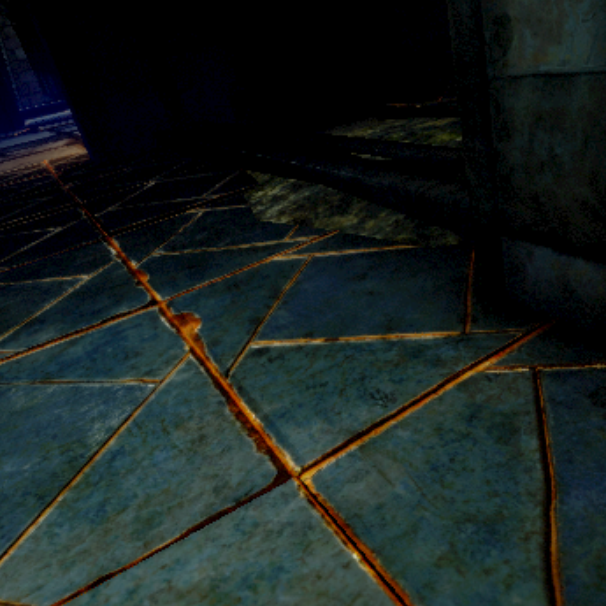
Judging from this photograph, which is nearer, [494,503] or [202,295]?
[494,503]

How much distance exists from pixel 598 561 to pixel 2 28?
27.8 m

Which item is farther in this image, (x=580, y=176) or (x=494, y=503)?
(x=580, y=176)

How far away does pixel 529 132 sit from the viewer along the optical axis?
115 centimetres

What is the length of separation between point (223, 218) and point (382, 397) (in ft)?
5.90

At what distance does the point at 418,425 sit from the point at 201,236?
1759mm

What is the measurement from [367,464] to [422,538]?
0.67 feet

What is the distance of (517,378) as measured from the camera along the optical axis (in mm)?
1124

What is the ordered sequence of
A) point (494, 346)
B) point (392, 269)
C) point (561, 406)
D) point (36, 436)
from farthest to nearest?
point (392, 269)
point (36, 436)
point (494, 346)
point (561, 406)

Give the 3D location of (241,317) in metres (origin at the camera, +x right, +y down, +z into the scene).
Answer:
(-0.17, 0.05, 1.73)

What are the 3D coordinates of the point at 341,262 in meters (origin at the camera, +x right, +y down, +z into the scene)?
(0.14, -0.14, 1.93)

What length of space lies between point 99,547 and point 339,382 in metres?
0.56

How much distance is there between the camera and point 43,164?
649 cm

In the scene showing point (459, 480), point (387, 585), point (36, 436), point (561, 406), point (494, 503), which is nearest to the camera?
point (387, 585)

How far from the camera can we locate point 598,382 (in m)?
1.04

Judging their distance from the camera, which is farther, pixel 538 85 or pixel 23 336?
pixel 23 336

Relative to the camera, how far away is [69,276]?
252 cm

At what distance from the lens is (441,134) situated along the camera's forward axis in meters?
2.81

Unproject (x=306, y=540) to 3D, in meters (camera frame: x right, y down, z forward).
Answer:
(0.01, 0.37, 0.88)

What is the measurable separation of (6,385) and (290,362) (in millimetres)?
858

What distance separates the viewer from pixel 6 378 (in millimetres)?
1752

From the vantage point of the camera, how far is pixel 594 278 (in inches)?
44.5

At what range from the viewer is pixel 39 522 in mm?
1127
